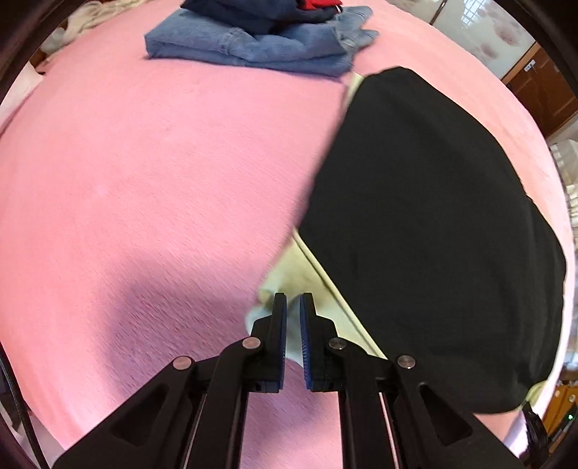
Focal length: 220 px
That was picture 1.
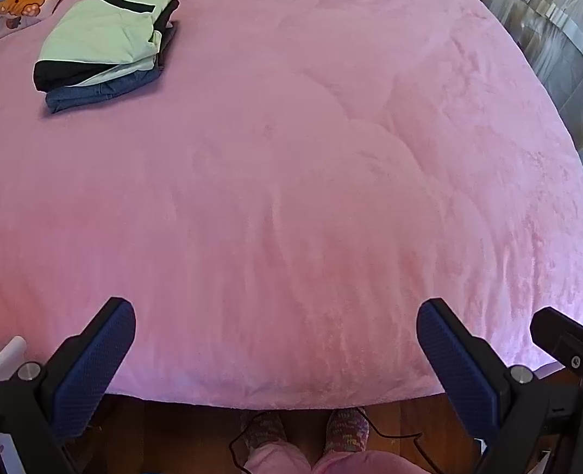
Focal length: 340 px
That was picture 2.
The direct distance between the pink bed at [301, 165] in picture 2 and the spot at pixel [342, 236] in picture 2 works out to 5.0 inches.
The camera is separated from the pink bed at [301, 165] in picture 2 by 19.1 inches.
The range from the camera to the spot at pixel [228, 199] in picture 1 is 5.6 inches.
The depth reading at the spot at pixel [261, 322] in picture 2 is 15.6 inches.
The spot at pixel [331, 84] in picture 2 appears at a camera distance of 22.1 inches.
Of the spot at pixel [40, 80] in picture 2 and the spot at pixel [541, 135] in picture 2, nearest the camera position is the spot at pixel [40, 80] in picture 2.
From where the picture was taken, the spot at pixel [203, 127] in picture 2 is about 20.2 inches away.
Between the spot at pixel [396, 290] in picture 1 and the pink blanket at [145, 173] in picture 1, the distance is 8.0 inches.
